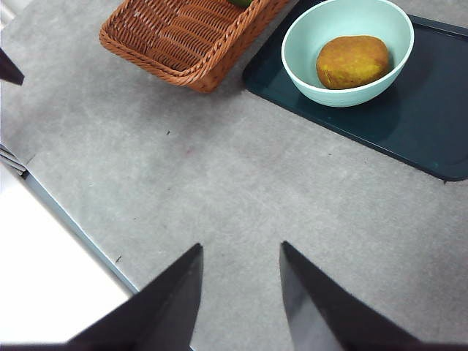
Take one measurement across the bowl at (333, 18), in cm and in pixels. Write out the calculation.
Physical size ≈ 11.6 cm
Edge pixels: (281, 53), (410, 53)
Size in the image = 410 - 281 = 129 px
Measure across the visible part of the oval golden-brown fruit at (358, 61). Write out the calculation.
Physical size ≈ 6.9 cm
Edge pixels: (316, 64), (388, 59)
Size in the image = √((388 - 316)² + (64 - 59)²) = 72 px
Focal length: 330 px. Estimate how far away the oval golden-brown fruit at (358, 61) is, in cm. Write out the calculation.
Distance = focal length · physical size / size in the image = 330 · 6.9 / 72 = 31.6 cm
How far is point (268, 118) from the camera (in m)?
0.38
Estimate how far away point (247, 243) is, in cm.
32.1
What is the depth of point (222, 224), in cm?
33.6
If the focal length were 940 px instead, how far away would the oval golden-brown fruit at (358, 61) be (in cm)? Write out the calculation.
Distance = focal length · physical size / size in the image = 940 · 6.9 / 72 = 90.1 cm
